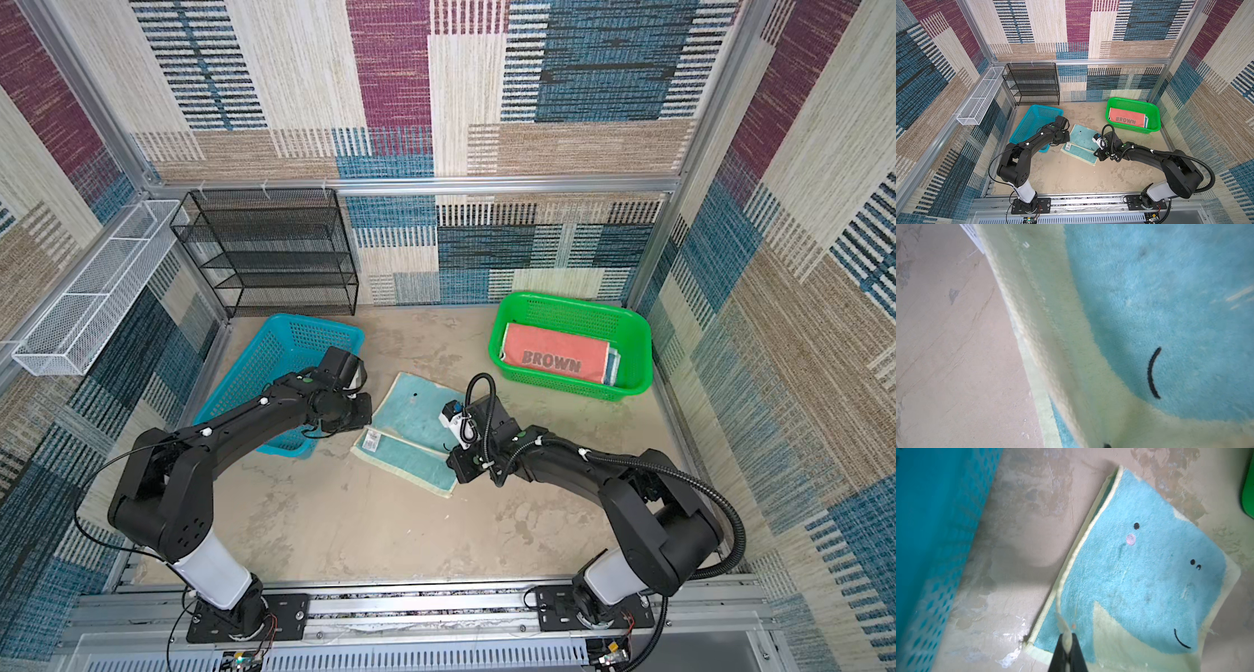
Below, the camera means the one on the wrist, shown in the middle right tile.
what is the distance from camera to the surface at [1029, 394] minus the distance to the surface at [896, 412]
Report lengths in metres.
-0.088
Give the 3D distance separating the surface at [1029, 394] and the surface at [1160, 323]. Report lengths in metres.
0.118
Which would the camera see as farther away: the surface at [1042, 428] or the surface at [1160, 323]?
surface at [1042, 428]
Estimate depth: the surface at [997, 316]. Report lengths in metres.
0.197
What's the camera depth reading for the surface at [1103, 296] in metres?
0.133
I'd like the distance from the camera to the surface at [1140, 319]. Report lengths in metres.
0.119
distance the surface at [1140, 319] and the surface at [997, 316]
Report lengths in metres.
0.140
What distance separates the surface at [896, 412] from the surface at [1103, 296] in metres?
0.288
